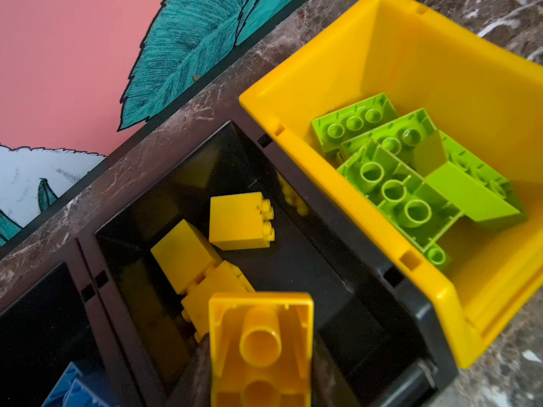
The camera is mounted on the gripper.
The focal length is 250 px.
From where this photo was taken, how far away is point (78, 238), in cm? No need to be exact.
I'd say 14 cm.

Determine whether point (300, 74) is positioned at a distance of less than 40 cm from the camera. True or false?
True

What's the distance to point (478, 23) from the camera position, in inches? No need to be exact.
About 9 in.

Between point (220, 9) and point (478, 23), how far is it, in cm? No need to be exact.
About 25 cm apart.

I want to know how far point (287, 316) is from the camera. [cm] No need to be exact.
I'd say 8 cm.

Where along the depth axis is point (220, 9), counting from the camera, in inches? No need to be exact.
Close to 11 in.

